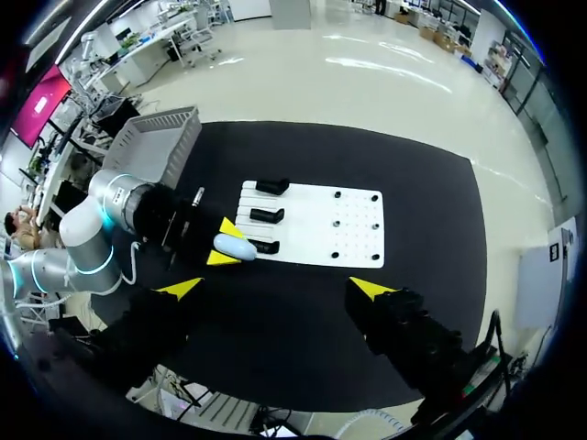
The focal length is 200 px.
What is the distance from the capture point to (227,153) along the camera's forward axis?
450mm

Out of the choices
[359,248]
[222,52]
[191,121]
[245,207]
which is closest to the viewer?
[359,248]

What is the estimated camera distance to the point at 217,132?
0.48m

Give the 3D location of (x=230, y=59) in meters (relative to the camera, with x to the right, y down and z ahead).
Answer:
(-0.734, -2.202, 2.031)

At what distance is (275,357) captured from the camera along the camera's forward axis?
0.29m

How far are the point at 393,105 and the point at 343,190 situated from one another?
169.3cm

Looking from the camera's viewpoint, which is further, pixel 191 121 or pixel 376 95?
pixel 376 95

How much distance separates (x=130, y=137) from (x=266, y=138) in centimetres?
51.7

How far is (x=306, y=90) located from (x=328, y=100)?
0.26 m

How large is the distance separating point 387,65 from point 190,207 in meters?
2.88

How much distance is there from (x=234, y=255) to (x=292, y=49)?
2905mm

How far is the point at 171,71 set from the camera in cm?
223.6

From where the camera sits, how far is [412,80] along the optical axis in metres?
1.45

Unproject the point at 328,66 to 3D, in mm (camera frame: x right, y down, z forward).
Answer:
(538, -1717, 1728)

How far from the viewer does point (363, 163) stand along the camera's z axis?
1.330 ft

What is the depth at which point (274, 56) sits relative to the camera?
1917 millimetres

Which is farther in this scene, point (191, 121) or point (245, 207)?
point (191, 121)

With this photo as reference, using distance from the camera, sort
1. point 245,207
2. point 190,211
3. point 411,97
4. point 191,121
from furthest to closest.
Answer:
point 411,97
point 191,121
point 245,207
point 190,211

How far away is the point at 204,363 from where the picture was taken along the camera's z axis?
0.29m

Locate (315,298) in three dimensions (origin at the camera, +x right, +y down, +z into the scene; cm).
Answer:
(5.9, 15.2, 32.4)

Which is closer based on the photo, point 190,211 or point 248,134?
point 190,211

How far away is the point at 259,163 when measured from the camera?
428 millimetres

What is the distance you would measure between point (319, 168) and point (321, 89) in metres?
1.62
